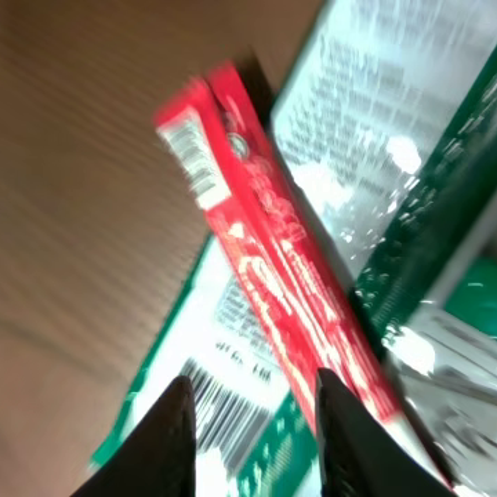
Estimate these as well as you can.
The displacement from the fingertips to the red stick at x=275, y=261 in the end-effector frame is 10 mm to the right, 9 mm up and 53 mm forward.
